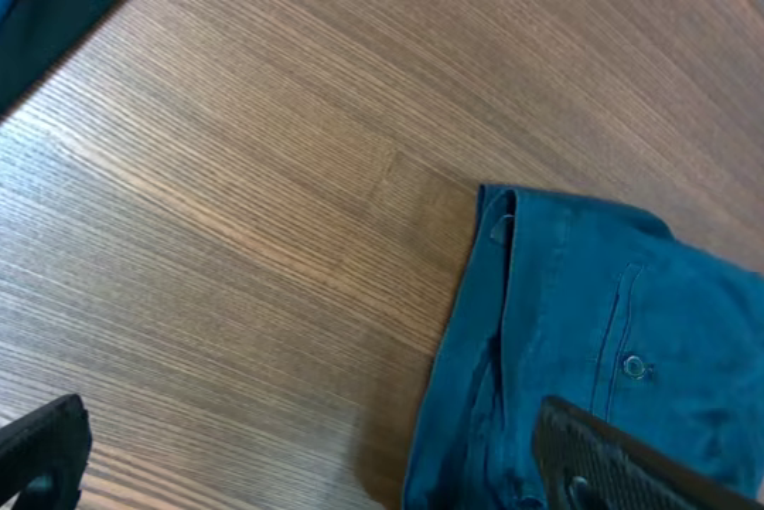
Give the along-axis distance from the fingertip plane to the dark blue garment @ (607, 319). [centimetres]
The remaining forward travel before the fingers are even with the dark blue garment @ (607, 319) is 17.7 cm.
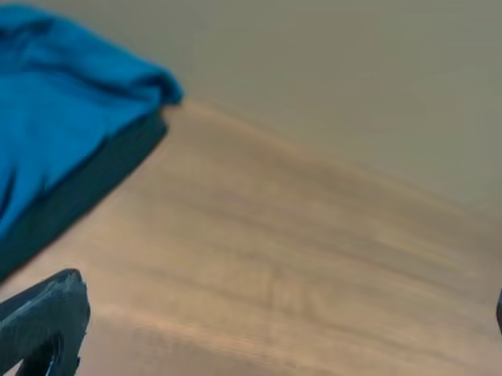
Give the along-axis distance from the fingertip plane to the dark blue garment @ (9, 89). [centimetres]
The remaining forward travel before the fingers are even with the dark blue garment @ (9, 89) is 32.4 cm.
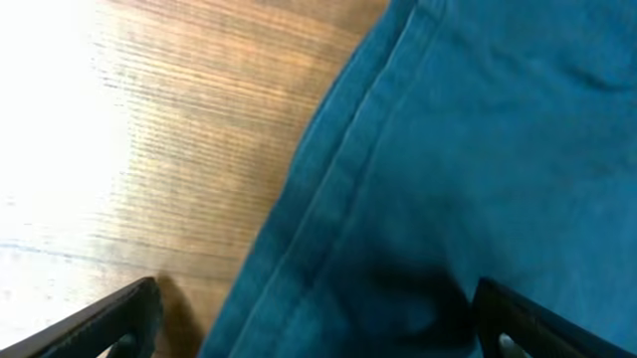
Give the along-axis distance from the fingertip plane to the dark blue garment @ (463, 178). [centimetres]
The remaining forward travel before the fingers are even with the dark blue garment @ (463, 178) is 3.7 cm.
